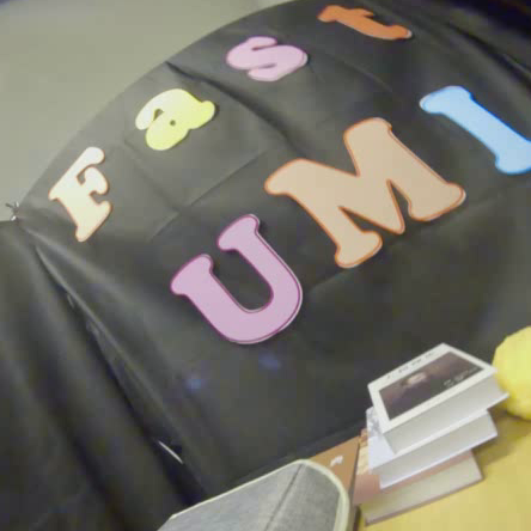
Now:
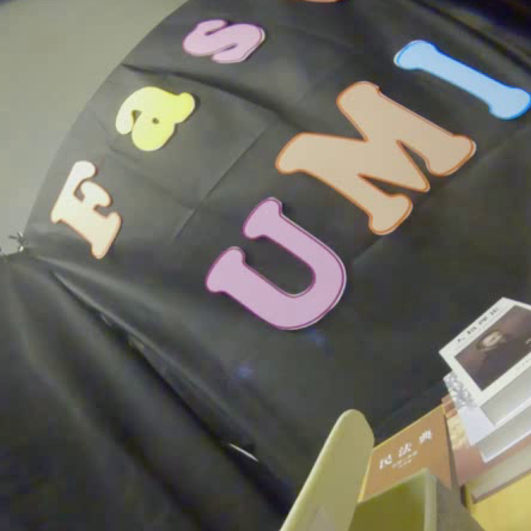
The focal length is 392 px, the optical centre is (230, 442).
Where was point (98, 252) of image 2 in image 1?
[81, 236]
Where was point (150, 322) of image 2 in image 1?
[110, 310]
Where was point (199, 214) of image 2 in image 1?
[181, 218]
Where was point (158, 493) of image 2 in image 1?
[76, 473]
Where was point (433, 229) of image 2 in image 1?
[398, 269]
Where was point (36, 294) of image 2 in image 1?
[14, 263]
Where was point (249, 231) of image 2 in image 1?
[222, 242]
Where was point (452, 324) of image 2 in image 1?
[388, 361]
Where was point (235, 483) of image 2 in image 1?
[154, 478]
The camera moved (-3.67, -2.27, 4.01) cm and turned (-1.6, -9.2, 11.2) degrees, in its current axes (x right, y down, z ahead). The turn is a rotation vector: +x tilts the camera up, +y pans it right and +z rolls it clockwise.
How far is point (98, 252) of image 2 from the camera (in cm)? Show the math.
Same point in image 1: (81, 236)
Lens distortion: too large to triangulate
Estimated depth ≈ 110.5 cm
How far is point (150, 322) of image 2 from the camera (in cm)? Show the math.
Same point in image 1: (110, 310)
Lens distortion: too large to triangulate
Estimated depth ≈ 116.6 cm
